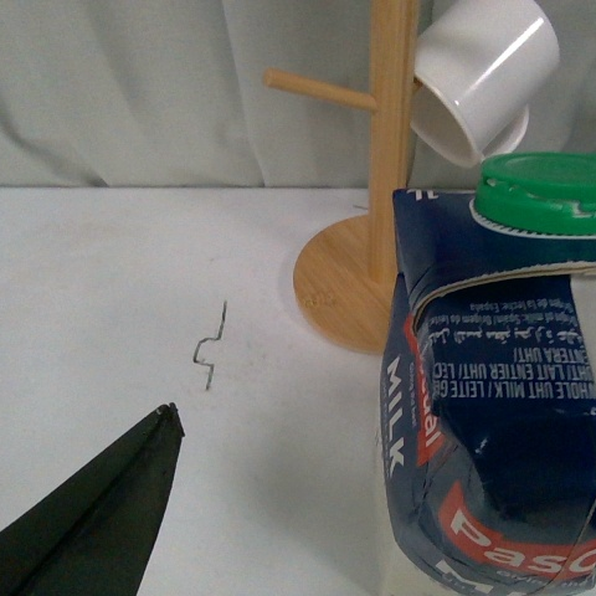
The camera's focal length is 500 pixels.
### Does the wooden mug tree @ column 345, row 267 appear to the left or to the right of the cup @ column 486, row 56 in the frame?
left

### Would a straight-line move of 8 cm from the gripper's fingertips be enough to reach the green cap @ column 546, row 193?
yes

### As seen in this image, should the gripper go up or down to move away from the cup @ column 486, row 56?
down

